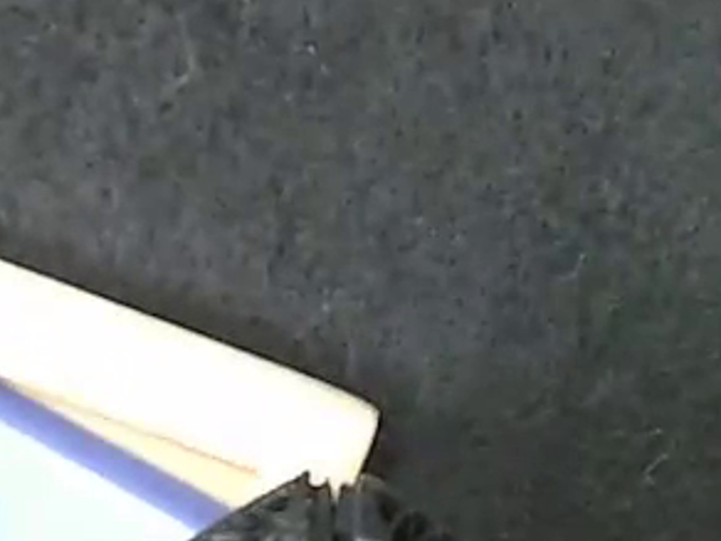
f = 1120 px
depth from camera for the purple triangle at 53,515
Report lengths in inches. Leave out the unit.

5.0

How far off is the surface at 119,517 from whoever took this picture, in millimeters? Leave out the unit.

125

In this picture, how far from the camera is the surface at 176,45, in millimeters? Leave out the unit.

127

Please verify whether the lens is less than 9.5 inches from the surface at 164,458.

Yes

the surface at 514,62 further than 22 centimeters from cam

No

